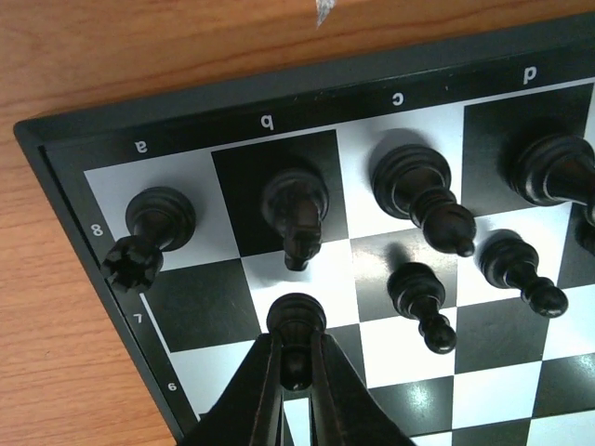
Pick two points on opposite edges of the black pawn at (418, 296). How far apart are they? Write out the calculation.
True span ≈ 2.6 cm
Endpoints: (398, 269), (455, 345)
Span in pixels = √((455 - 398)² + (345 - 269)²) = 95 px
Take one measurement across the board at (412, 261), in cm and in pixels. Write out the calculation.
True span ≈ 14.2 cm
Endpoints: (111, 317), (576, 231)
Span in pixels = √((576 - 111)² + (317 - 231)²) = 473 px
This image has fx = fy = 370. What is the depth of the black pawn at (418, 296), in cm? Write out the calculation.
Depth = focal length · true span / span in pixels = 370 · 2.6 / 95 = 10.1 cm
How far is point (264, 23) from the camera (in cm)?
9.3
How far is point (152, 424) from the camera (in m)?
0.160
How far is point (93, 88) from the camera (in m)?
0.098
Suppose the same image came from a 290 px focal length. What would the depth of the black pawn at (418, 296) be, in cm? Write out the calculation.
Depth = focal length · true span / span in pixels = 290 · 2.6 / 95 = 7.9 cm
